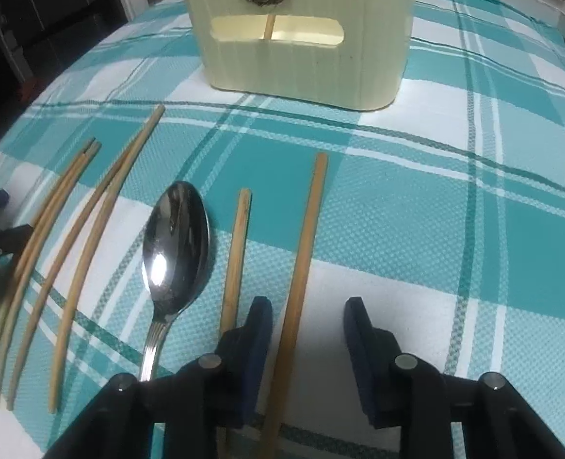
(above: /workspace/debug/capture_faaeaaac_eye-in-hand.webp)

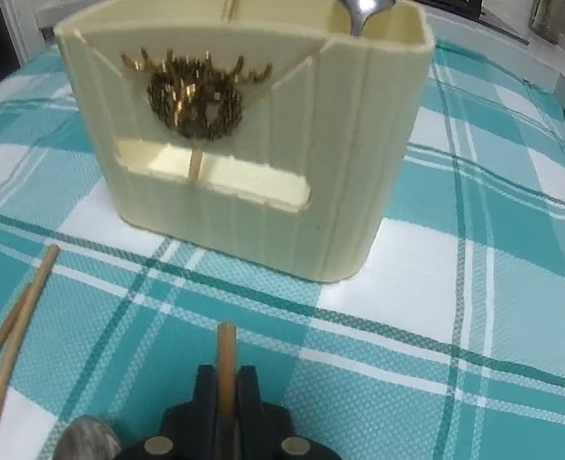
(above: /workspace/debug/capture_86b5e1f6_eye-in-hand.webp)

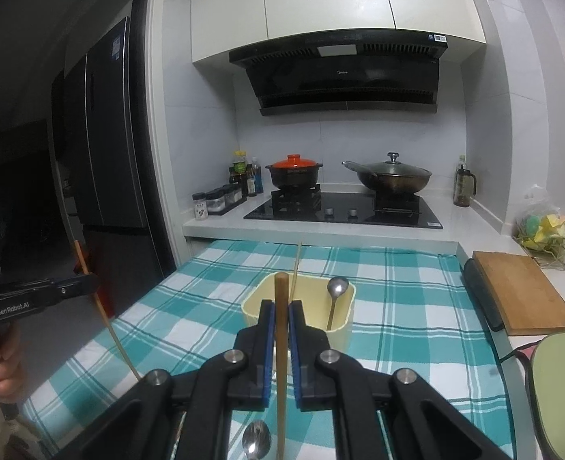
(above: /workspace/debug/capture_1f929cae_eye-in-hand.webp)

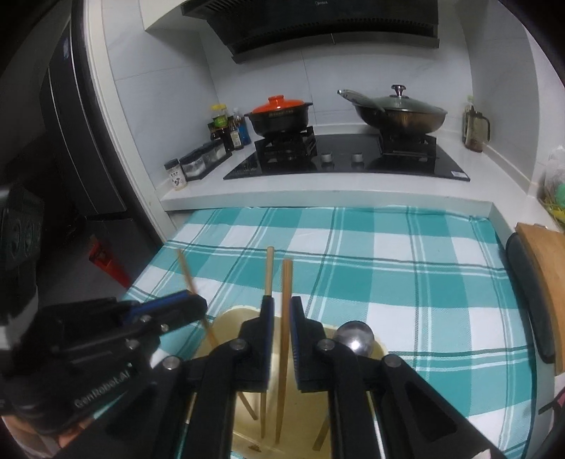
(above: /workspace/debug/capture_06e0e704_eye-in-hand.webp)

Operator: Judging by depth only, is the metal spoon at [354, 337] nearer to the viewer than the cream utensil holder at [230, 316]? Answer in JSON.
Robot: {"estimate": true}
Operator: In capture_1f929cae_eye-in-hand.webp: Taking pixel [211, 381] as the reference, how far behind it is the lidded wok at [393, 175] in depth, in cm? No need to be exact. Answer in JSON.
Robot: {"estimate_cm": 73}
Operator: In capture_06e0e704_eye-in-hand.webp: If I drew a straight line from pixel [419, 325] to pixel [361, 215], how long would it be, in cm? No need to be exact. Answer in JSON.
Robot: {"estimate_cm": 28}
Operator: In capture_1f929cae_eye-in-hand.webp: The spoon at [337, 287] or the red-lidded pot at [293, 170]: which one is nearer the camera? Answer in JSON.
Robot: {"estimate": "spoon"}
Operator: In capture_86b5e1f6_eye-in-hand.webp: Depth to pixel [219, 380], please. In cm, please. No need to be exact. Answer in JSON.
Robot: {"estimate_cm": 12}
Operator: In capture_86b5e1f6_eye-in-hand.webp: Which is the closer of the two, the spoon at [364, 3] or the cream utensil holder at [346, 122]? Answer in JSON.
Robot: {"estimate": "cream utensil holder"}
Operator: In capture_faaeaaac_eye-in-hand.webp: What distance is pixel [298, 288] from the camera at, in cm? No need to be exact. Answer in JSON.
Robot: {"estimate_cm": 13}
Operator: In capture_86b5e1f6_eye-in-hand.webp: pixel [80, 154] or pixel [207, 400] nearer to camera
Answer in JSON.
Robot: {"estimate": "pixel [207, 400]"}
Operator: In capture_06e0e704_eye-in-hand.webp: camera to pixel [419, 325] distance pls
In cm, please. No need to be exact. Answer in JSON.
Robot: {"estimate_cm": 25}
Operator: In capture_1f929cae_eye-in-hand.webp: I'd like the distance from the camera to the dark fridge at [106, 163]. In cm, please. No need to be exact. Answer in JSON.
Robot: {"estimate_cm": 96}
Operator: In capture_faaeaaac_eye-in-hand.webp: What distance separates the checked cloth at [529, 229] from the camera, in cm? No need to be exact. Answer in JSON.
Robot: {"estimate_cm": 12}
